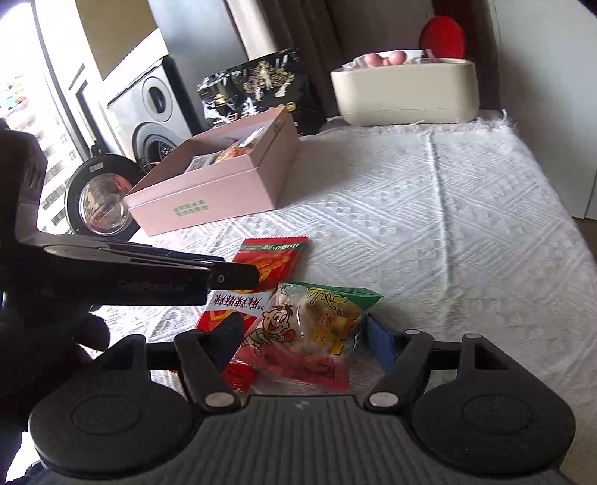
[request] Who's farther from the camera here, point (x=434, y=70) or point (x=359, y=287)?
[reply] Point (x=434, y=70) is farther.
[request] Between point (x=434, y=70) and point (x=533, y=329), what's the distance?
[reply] I'd say 367mm.
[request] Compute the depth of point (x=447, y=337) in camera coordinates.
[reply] 141mm or so.
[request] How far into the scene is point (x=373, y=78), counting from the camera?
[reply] Depth: 354mm.
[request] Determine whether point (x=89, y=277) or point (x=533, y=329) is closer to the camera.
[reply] Pretty sure it's point (x=89, y=277).
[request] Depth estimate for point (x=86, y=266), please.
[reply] Point (x=86, y=266) sits about 91mm away.
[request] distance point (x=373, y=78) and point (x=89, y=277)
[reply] Straight line: 428mm.
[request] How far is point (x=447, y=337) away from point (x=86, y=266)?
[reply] About 187mm, straight-line.
